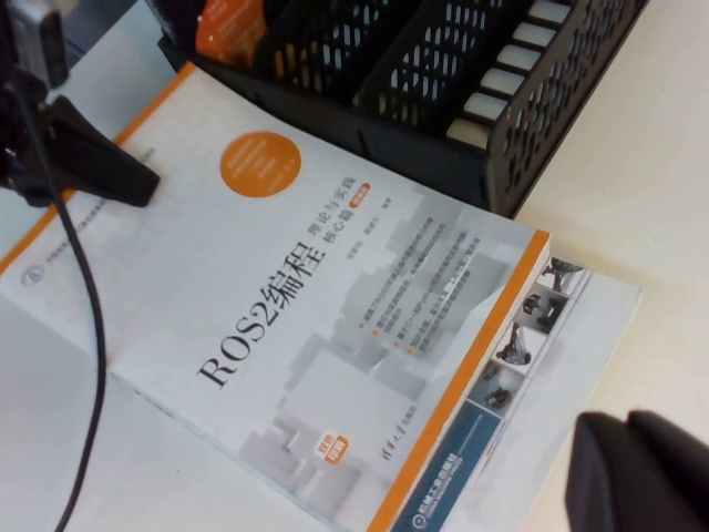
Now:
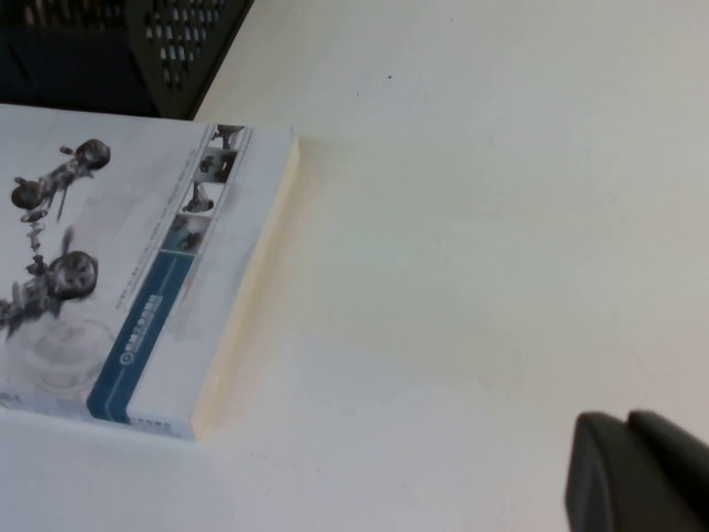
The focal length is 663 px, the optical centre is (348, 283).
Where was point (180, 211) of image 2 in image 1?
[493, 356]
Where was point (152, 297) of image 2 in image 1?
[451, 456]
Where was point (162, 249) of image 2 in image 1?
[468, 399]
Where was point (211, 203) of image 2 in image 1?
[528, 356]
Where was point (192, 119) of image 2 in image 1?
[516, 214]
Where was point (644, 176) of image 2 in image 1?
out of view
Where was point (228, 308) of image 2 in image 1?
[528, 500]
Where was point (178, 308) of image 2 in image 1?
[476, 480]
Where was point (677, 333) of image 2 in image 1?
out of view
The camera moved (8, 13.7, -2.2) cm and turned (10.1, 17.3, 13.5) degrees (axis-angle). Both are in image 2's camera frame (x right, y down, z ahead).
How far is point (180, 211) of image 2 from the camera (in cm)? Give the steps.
In image 1: (493, 356)
Lens distortion: small
Without the rotation = (493, 356) rotated by (-10.1, -17.3, -13.5) degrees = (320, 461)
Parallax in y = 461 - 211 = 250 px
Pixels from centre = 461 - 283 = 178 px
Depth = (focal length * move down - pixels from centre * move ahead) / parallax = (663 * 13.7 - 178 * (-2.2)) / 250 = (9083.1 - (-391.6)) / 250 = 9474.7 / 250 = 37.9 cm
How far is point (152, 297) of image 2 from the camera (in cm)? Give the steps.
In image 1: (451, 456)
Lens distortion: small
Without the rotation = (451, 456) rotated by (-10.1, -17.3, -13.5) degrees = (305, 578)
Parallax in y = 578 - 297 = 281 px
Pixels from centre = 578 - 283 = 295 px
Depth = (focal length * move down - pixels from centre * move ahead) / parallax = (663 * 13.7 - 295 * (-2.2)) / 281 = (9083.1 - (-649)) / 281 = 9732.1 / 281 = 34.6 cm
